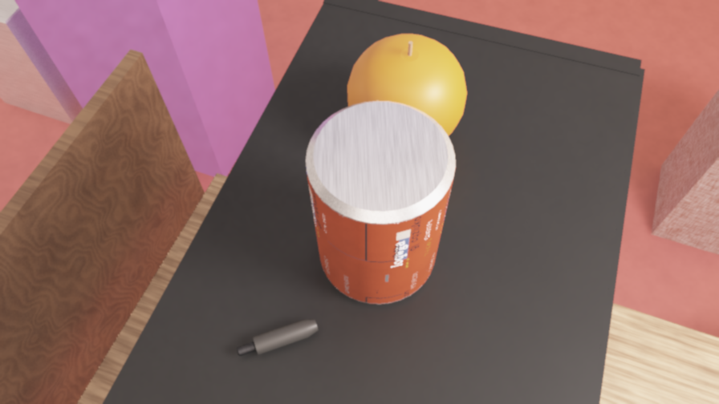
The can located at <379, 198> and the plug located at <279, 337>: which one is nearer to the camera?
Answer: The can
Who is nearer to the camera, point <436, 336> or point <671, 91>?
Answer: Point <436, 336>
If I'm looking through this camera, how far away is point <376, 2>?
Answer: 50.6 cm
What's the spatial distance between point <671, 91> and the plug located at <279, 337>?
Answer: 237.0 cm
